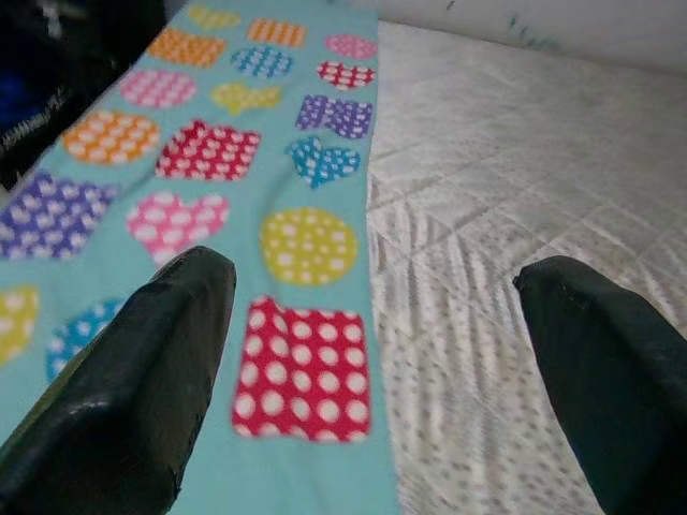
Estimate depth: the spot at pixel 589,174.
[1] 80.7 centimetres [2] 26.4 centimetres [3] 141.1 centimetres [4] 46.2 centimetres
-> 1
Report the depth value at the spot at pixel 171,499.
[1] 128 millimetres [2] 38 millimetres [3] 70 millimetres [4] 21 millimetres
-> 3
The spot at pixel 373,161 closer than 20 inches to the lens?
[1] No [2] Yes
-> 1
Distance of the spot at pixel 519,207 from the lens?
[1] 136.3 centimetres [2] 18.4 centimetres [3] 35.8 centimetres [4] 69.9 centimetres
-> 4
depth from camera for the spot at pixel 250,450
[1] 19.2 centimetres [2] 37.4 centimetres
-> 2
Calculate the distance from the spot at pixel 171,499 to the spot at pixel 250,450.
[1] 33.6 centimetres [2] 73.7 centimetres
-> 1
